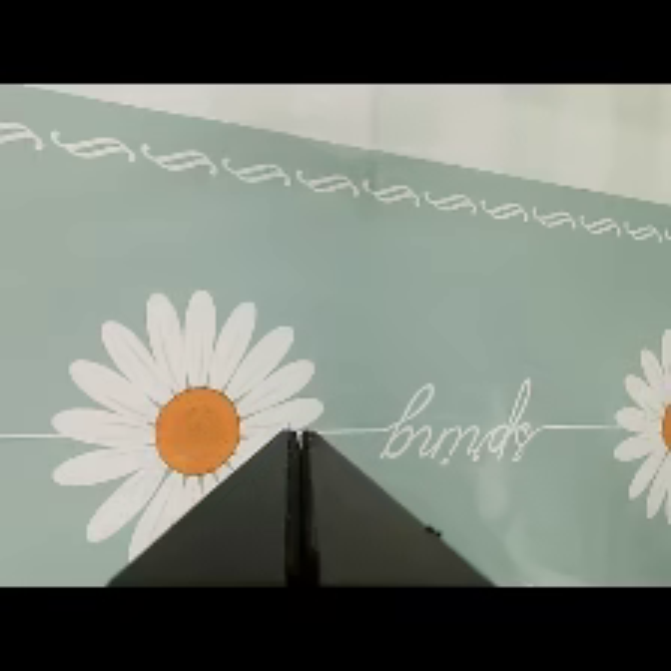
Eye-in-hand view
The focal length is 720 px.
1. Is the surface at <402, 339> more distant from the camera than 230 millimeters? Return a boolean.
true
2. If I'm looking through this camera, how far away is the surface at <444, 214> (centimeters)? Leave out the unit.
35.9
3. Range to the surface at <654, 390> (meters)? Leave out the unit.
0.434
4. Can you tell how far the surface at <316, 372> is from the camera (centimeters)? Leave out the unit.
33.1
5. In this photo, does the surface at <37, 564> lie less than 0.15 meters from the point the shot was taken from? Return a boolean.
false
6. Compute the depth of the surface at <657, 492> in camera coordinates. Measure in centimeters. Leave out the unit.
44.2
